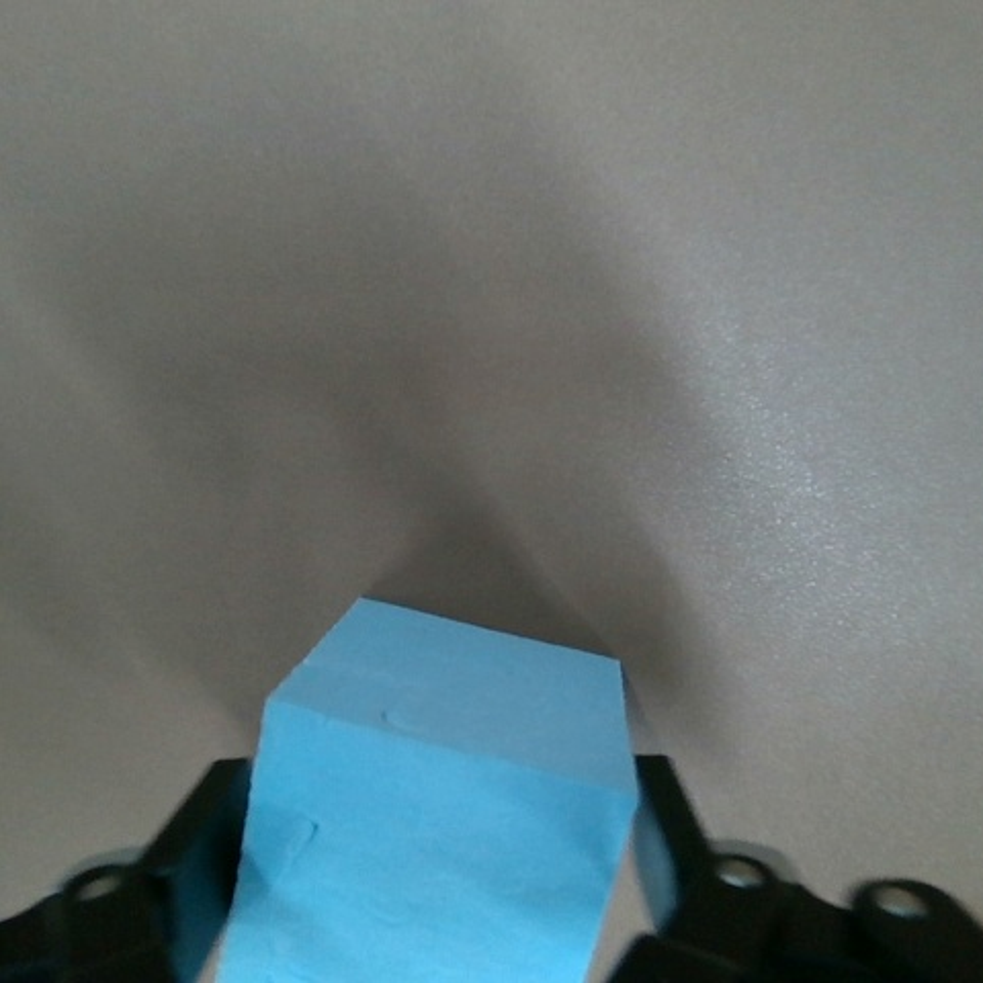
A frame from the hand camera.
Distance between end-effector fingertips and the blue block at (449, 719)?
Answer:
about 5.0 cm
